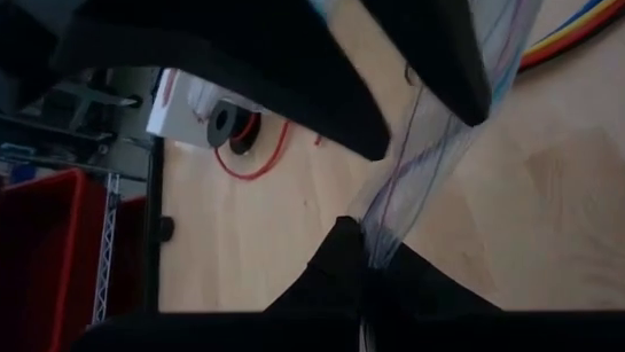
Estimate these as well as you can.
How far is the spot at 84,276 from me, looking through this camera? about 43.6 inches
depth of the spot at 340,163 about 13.0 inches
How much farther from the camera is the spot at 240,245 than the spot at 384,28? about 14.0 inches
